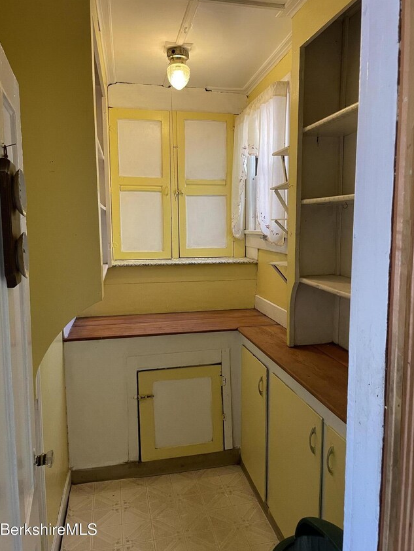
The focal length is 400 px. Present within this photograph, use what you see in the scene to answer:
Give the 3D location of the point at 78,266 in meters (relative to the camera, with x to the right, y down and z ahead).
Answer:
(-0.49, -0.03, 1.52)

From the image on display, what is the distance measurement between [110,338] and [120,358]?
140 mm

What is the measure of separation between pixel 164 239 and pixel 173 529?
1844mm

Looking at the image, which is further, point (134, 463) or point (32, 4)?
point (134, 463)

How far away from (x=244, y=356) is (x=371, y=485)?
6.42 ft

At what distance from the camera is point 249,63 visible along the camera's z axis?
2490 millimetres

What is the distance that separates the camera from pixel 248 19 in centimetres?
195

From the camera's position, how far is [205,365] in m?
2.50

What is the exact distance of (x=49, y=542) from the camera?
1.75m

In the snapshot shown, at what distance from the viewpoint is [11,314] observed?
0.80m

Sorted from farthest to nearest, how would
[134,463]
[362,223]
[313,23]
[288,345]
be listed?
[134,463], [288,345], [313,23], [362,223]

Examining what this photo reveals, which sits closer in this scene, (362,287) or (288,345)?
(362,287)

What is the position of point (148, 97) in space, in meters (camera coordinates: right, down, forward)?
(-0.42, -1.27, 2.85)

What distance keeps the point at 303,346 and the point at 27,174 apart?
150 centimetres

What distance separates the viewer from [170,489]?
235 cm

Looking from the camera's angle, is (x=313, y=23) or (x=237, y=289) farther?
(x=237, y=289)

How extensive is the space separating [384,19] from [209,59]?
7.40 ft

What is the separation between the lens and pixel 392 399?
0.45 meters

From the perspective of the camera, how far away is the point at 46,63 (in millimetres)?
1395

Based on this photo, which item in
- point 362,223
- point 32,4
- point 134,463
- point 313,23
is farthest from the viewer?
point 134,463

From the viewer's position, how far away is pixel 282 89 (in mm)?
2238

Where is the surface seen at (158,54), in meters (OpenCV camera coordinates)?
(-0.29, -1.31, 2.37)

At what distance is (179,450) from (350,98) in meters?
2.18
